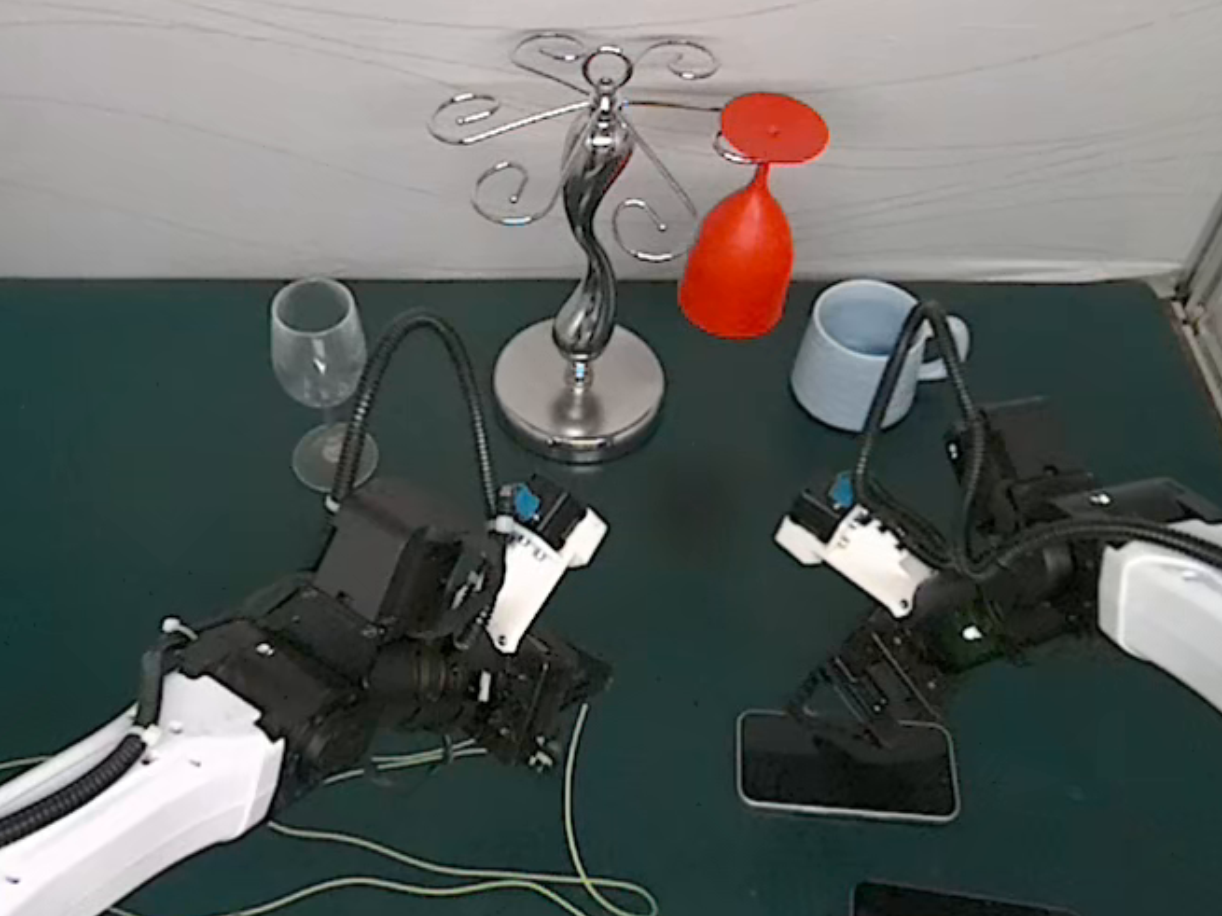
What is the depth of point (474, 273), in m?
1.300
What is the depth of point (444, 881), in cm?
89.2
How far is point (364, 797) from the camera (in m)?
0.932
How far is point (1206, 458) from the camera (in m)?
1.144
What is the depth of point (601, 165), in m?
0.955
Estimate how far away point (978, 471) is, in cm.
74.9
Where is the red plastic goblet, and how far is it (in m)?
(735, 280), 0.998 m
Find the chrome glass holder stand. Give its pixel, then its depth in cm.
(588, 385), 115.2 cm
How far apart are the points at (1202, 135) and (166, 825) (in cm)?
102.5
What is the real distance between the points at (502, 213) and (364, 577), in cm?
33.3
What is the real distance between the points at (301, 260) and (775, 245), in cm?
46.8
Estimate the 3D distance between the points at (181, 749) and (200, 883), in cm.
37.8
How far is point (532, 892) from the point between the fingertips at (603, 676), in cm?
17.4
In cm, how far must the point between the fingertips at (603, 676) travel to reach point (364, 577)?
22.5
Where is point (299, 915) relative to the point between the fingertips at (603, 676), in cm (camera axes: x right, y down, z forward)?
-19.2, 16.5, 5.9
